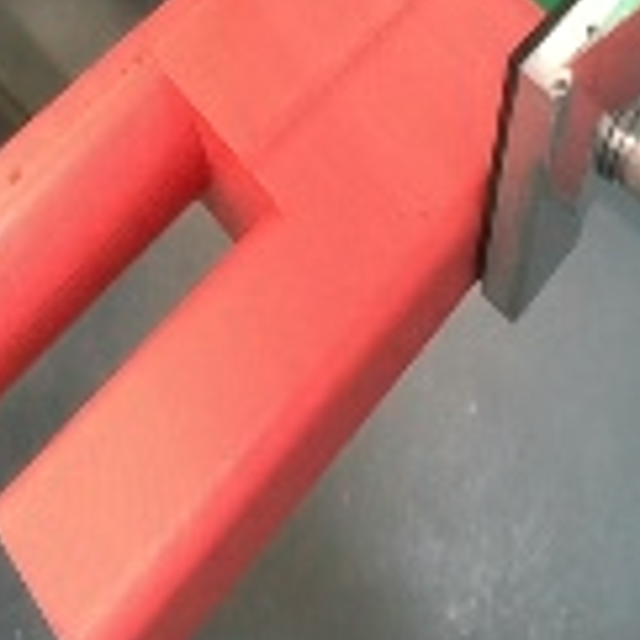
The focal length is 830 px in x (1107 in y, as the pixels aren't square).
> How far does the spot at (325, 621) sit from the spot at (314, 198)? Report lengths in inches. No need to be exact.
It's about 5 in.
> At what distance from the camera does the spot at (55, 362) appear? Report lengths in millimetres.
263 mm, roughly.
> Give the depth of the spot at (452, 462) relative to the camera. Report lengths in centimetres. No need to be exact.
Around 25 cm.
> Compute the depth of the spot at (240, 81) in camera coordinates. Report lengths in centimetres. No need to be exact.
It's roughly 14 cm from the lens.
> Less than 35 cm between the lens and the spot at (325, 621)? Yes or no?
yes
